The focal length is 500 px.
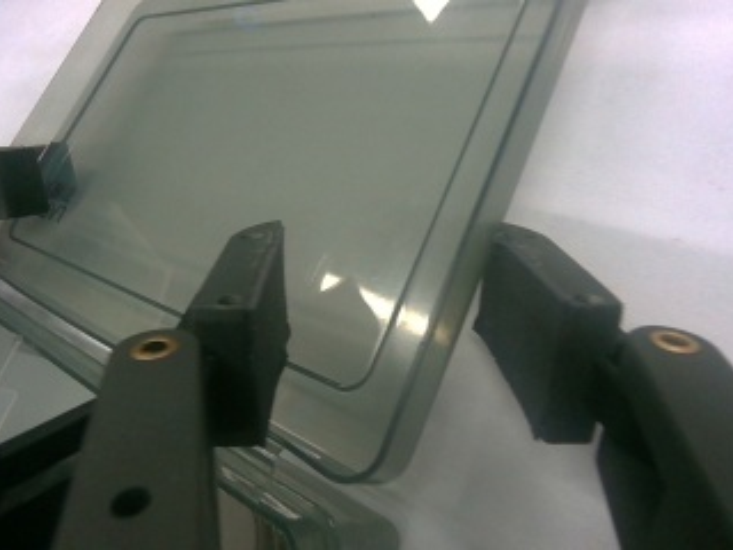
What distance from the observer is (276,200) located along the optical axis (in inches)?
6.04

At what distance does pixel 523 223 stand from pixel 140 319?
0.420 feet

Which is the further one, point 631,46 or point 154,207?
point 154,207

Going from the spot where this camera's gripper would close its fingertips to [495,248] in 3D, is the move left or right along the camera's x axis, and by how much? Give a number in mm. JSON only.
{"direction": "right", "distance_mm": 19}

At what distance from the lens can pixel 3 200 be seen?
0.558 ft

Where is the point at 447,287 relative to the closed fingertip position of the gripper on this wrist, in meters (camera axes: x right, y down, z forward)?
(0.012, -0.004, -0.010)

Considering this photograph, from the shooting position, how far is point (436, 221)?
11.0 centimetres

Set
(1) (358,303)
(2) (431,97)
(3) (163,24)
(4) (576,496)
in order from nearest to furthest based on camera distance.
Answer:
(4) (576,496), (1) (358,303), (2) (431,97), (3) (163,24)

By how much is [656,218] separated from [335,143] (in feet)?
0.286

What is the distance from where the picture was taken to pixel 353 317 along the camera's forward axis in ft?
0.373

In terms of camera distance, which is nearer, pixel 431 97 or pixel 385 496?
pixel 385 496

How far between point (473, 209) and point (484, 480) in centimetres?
5.6

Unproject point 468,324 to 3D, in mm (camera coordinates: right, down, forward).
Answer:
(21, 10, 103)

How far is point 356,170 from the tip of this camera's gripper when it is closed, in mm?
45

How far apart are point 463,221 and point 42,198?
0.569ft

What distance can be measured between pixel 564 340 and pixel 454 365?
0.035m

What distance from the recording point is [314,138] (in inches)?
6.15

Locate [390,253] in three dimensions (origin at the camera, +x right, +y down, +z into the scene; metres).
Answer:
(0.006, -0.005, 0.116)

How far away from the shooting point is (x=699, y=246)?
3.95 inches

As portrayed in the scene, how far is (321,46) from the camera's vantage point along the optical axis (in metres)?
0.176

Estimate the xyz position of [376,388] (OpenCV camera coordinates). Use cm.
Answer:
(0.2, 2.3, 10.1)

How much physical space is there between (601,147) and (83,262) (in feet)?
0.601

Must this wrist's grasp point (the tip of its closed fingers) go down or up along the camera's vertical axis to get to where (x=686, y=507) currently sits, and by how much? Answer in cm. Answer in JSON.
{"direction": "down", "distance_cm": 1.7}

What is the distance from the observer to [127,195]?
19.3 cm

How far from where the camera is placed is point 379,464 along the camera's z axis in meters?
0.098

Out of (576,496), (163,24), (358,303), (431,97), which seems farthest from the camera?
(163,24)
